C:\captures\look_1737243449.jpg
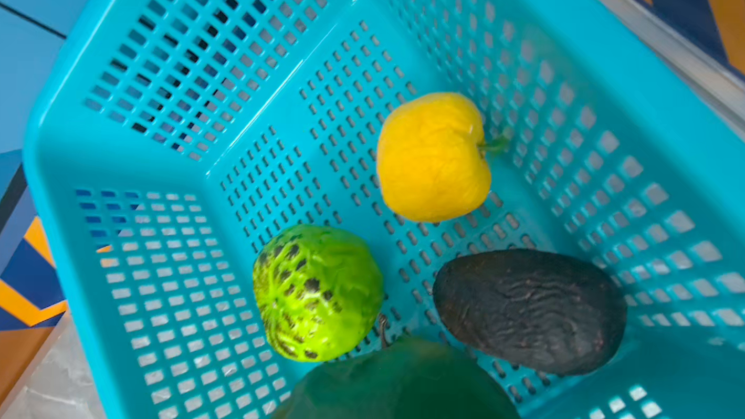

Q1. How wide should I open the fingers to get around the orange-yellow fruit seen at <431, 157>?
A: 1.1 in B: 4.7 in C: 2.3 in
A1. C: 2.3 in

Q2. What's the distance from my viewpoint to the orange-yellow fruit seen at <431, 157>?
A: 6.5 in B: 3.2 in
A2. A: 6.5 in

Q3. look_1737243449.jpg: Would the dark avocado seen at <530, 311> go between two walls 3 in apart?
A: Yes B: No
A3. A: Yes

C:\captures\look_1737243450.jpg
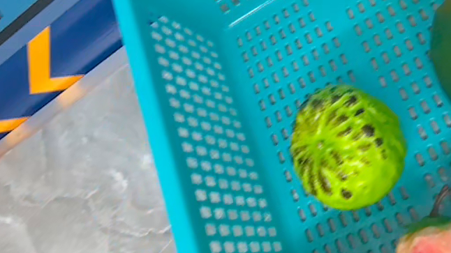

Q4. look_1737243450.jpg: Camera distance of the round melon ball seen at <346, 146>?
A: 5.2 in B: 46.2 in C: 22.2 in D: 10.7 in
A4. D: 10.7 in

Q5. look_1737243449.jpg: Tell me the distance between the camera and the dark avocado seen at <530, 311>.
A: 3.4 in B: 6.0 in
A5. B: 6.0 in

